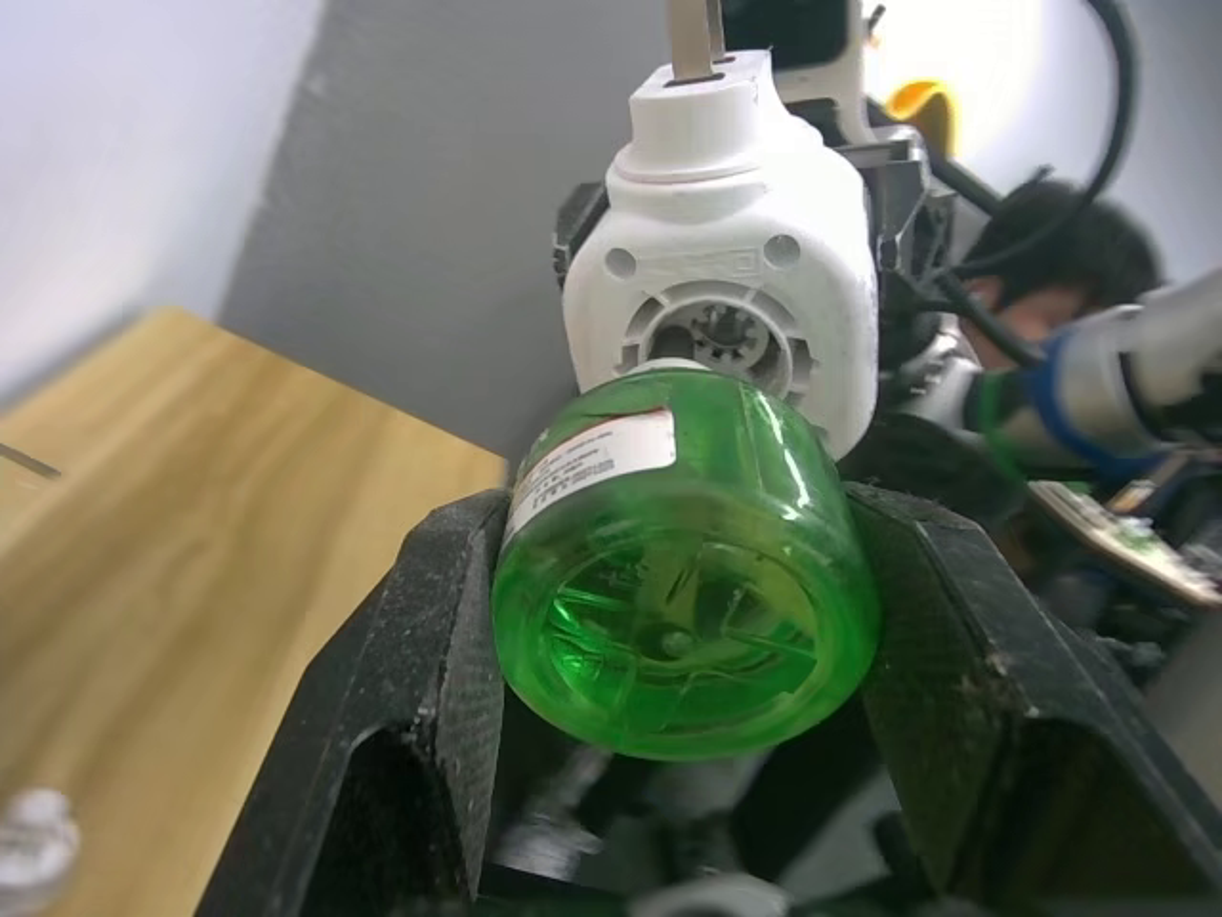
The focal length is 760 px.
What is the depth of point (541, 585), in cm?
8.1
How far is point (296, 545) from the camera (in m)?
0.435
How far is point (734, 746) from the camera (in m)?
0.089
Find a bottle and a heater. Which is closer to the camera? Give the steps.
Bottle: at (678, 558), depth ~ 7.9 cm
Heater: at (720, 287), depth ~ 12.1 cm
Compare the depths: 7.9 < 12.1
Closer to the camera: bottle
